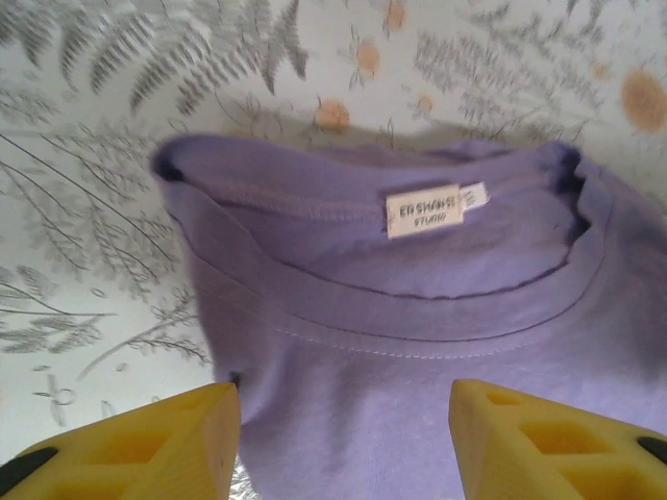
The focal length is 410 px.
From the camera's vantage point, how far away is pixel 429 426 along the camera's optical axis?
0.150 m

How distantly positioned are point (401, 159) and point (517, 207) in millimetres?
58

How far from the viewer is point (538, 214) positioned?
0.619 feet

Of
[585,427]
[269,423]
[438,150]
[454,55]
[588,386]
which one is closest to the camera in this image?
[585,427]

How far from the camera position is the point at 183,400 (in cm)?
8.1

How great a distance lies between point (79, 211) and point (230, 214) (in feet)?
0.258

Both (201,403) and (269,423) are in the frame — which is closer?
(201,403)

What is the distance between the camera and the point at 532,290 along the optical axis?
0.551ft

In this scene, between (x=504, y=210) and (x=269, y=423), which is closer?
(x=269, y=423)

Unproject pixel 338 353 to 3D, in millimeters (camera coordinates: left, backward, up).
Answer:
(0, -146, -37)

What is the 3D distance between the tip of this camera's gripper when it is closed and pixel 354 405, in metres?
0.055

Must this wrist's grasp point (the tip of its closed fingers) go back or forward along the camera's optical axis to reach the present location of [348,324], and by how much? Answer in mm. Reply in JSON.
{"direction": "forward", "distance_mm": 55}

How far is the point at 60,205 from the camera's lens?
0.174m

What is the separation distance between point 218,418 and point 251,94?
170 millimetres

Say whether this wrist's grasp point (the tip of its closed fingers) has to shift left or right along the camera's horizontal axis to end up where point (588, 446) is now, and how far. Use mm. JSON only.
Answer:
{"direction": "right", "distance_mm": 40}

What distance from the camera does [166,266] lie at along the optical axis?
183 mm

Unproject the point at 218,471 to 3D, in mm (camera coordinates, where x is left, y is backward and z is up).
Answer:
(23, -79, -43)

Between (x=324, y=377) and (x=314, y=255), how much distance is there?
4.4 centimetres

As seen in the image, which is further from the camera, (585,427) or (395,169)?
(395,169)

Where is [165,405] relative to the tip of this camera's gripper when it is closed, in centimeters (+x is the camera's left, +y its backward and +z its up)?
(3.6, 1.5, 0.4)

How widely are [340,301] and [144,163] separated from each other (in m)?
0.114

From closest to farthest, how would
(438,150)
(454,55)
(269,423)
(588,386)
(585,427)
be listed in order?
(585,427)
(269,423)
(588,386)
(438,150)
(454,55)

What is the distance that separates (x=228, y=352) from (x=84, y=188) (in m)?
0.102

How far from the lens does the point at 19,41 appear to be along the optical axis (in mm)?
177

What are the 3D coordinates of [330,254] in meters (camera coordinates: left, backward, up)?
(0.002, -0.155, -0.002)

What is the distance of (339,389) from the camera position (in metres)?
0.144

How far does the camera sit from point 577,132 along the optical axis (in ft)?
0.876
